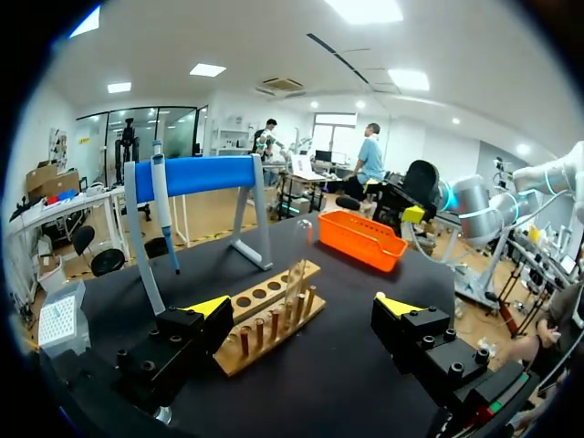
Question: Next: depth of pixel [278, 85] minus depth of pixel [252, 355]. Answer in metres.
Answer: approximately 3.24 m

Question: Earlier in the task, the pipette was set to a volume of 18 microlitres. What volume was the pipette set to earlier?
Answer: It was set to 18 microlitres.

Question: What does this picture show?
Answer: It shows a gripper with yellow-tipped fingers over a dark table holding lab equipment, in a bright room with people in the background.

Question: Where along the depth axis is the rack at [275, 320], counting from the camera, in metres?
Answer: approximately 0.26 m

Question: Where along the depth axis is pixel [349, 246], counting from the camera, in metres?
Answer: approximately 0.59 m

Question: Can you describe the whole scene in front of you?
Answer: I'm looking at a dark table in a bright lab or office, with a wooden test tube rack, a stand with a blue crossbar holding a pipette, and an orange plastic basket on it. My two black gripper fingers with yellow tips reach in from the bottom. Behind the table there are people, desks, chairs and a white robot arm on the right.

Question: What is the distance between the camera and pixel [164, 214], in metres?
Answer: approximately 0.25 m

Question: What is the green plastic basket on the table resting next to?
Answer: The basket is orange, not green, and it sits near the wooden rack on the dark table.

